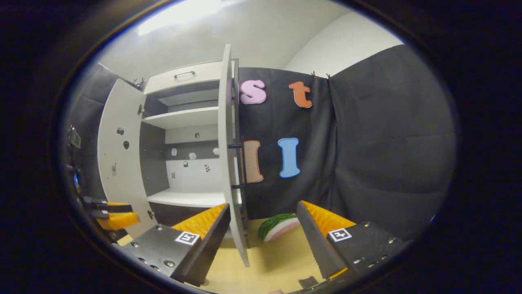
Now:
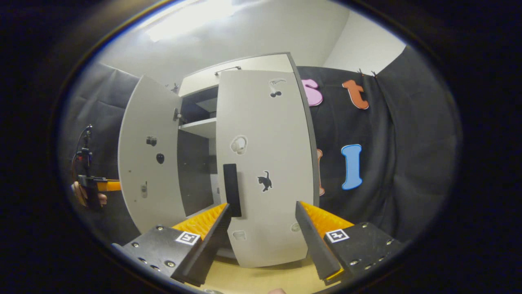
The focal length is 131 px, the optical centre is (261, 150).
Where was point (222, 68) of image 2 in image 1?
[180, 72]
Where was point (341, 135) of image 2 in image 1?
[279, 129]
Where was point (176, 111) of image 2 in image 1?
[141, 106]
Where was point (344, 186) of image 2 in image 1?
[282, 174]
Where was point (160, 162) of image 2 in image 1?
[126, 148]
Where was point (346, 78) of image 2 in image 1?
[295, 80]
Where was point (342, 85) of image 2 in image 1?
[289, 86]
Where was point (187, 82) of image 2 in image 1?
[152, 82]
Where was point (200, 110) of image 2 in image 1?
[160, 105]
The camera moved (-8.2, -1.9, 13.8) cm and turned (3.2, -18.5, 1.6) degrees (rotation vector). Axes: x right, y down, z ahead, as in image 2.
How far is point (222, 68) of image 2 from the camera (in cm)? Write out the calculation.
In image 1: (180, 72)
Lens distortion: too large to triangulate
Estimated depth ≈ 44.8 cm
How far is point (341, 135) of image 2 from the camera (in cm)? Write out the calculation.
In image 1: (279, 129)
Lens distortion: too large to triangulate
Estimated depth ≈ 68.0 cm
